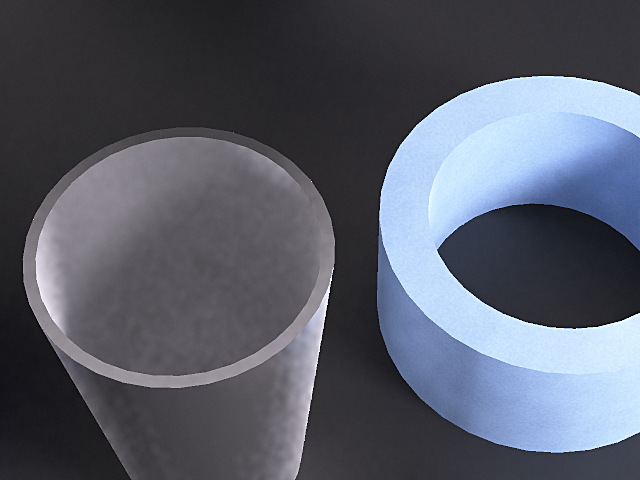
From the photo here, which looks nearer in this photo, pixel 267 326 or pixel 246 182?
pixel 246 182

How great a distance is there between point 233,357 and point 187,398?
0.104 metres

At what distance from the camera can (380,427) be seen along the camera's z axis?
1.395ft

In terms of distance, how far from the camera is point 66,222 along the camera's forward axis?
348mm

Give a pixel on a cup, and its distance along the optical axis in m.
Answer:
[187, 299], 0.401 m

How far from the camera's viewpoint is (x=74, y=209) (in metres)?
0.349

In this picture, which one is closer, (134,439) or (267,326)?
(134,439)

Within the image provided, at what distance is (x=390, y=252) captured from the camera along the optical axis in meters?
0.402

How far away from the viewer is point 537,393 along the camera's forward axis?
0.391m

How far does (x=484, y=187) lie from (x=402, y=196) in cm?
5.1

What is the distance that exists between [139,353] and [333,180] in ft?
0.343

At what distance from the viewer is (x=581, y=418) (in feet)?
1.318

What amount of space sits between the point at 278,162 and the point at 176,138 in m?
0.027

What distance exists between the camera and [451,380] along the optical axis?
406mm

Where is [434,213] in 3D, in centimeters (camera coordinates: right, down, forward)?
(3.5, -0.8, 43.6)

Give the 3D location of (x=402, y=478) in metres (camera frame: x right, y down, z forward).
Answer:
(0.024, 0.070, 0.416)

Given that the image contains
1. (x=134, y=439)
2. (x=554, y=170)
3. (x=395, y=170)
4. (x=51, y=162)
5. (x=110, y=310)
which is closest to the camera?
(x=134, y=439)

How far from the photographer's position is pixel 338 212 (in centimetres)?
46.9
